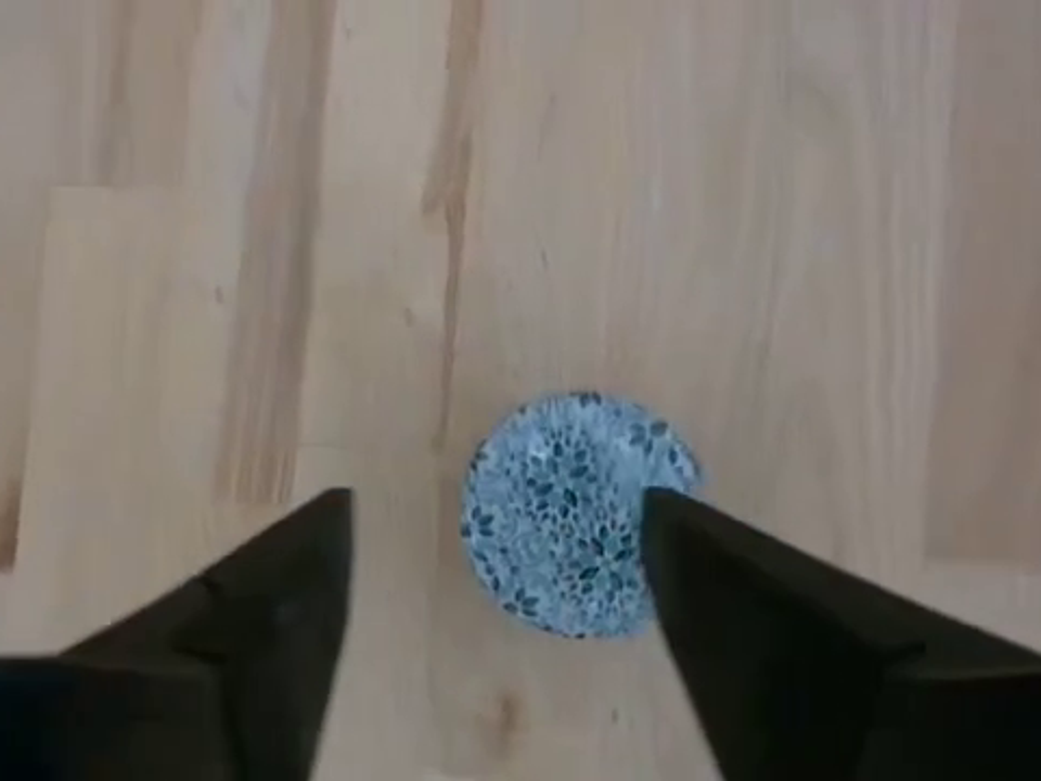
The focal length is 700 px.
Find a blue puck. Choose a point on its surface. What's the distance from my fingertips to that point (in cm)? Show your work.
Where the fingertips would meet: pixel (495, 516), depth ≈ 10.9 cm
Blue puck: pixel (577, 515), depth ≈ 16.9 cm
Forward = object depth − fingertip depth = 16.9 − 10.9 = 6.0 cm
Right of the fingertips ≈ 2.6 cm
Down from the fingertips ≈ 1.0 cm
Distance = √(forward² + right² + down²) = √(6.0² + 2.6² + 1.0²) = 6.6 cm
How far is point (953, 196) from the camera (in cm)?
19.9
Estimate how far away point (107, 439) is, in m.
0.227
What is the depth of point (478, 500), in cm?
17.2
